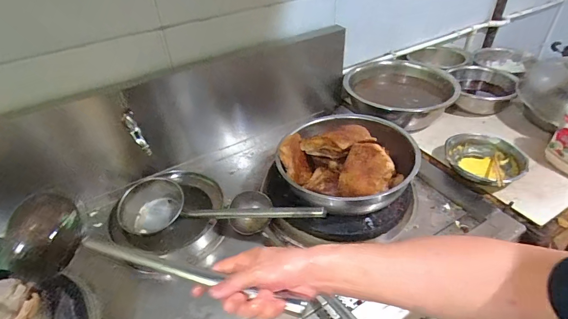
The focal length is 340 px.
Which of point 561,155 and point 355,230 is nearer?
point 355,230

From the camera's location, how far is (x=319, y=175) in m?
0.981

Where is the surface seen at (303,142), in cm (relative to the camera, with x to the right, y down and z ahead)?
(5.6, -5.0, 98.3)

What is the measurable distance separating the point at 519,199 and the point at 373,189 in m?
0.487

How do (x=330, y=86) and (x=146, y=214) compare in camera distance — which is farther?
(x=330, y=86)

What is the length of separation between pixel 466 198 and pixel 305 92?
0.724 metres

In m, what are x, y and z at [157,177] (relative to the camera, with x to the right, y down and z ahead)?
(-0.371, 0.054, 1.005)

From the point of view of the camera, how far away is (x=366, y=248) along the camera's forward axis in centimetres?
42.0

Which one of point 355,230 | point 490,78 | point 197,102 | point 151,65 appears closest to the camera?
point 355,230

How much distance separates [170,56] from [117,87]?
0.232 m

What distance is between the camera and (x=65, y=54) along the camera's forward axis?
40.42 inches

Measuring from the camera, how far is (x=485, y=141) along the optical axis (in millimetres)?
1143

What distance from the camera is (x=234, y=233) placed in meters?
0.947

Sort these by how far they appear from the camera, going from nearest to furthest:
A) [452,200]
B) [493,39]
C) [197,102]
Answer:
[452,200]
[197,102]
[493,39]

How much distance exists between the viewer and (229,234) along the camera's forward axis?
0.948m

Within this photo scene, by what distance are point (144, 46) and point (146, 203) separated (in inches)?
18.81

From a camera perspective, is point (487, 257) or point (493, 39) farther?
point (493, 39)

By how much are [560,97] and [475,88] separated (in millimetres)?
387

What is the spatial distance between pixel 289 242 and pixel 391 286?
1.792 ft

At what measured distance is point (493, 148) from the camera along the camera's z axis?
3.708 feet

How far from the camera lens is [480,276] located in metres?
0.376

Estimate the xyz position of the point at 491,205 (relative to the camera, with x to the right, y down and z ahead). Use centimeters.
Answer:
(59.2, 13.2, 97.4)

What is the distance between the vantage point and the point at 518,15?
2.265 metres
